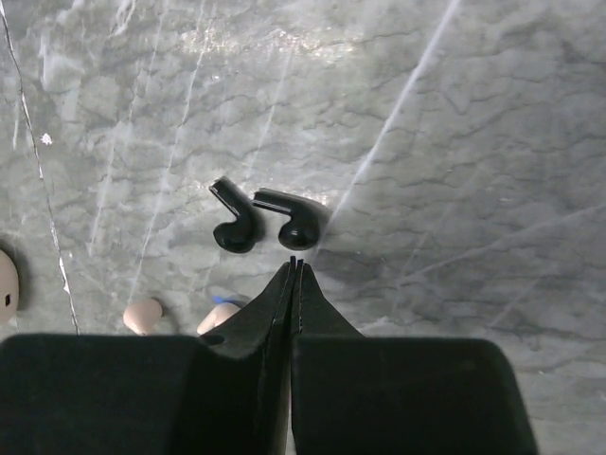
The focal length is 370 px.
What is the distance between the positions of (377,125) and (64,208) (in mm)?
161

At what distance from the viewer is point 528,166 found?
0.122 m

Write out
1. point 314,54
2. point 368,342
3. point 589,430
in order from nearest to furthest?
point 368,342 → point 314,54 → point 589,430

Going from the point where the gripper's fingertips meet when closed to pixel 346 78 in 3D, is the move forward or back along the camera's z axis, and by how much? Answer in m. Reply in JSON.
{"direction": "back", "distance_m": 0.020}

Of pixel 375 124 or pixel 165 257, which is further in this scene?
pixel 165 257

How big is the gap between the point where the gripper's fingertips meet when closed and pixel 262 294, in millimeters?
43

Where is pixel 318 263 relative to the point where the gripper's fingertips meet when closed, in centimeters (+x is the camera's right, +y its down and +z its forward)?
(0.9, -0.2, 0.8)

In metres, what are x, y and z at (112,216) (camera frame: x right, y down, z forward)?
(-0.097, -0.004, 0.181)

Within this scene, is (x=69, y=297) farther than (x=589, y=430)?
Yes

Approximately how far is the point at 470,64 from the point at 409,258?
7.1 cm

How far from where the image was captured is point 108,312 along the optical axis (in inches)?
8.13

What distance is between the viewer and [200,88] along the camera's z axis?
145mm

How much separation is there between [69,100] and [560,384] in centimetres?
23.9

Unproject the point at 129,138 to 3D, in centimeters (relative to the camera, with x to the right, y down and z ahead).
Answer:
(-7.9, -3.8, 16.3)

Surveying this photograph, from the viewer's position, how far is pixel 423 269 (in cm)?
14.5

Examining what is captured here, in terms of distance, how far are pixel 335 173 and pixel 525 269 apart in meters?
0.078

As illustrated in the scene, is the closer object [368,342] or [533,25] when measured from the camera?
[368,342]

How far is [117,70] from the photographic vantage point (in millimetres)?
152

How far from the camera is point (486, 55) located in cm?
11.5

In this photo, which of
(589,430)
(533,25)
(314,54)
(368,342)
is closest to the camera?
(368,342)

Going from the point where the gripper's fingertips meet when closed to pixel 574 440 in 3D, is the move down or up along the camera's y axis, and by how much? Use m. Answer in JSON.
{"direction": "down", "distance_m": 0.070}

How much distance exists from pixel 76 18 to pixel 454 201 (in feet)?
0.543

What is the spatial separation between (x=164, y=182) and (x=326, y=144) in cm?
7.6

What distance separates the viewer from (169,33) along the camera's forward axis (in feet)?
0.462

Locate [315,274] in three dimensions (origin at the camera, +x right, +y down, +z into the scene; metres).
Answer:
(0.003, 0.021, 0.160)

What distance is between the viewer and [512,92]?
0.116 m

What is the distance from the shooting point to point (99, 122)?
164mm
